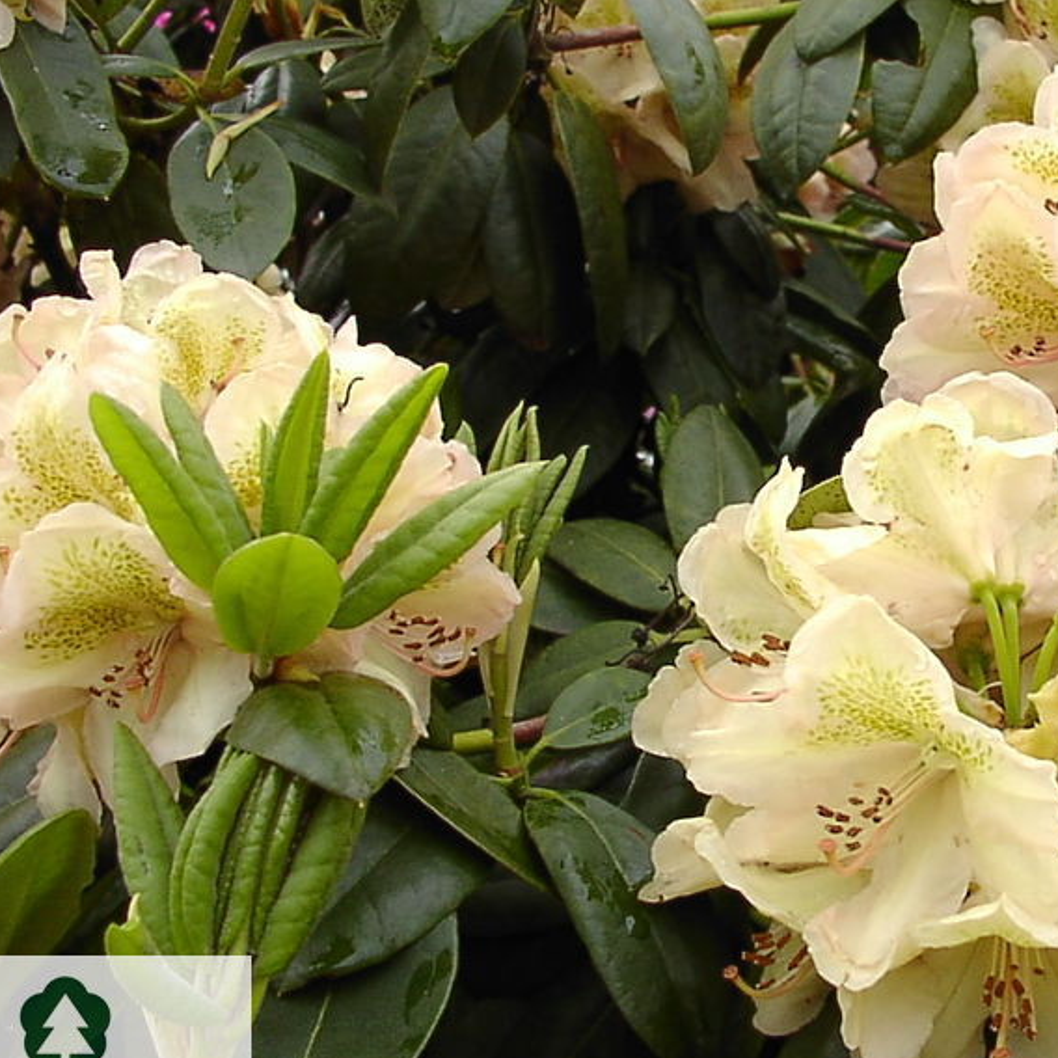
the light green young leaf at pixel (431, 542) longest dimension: 2.1 in
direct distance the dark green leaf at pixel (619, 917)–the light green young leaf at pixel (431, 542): 4.0 in
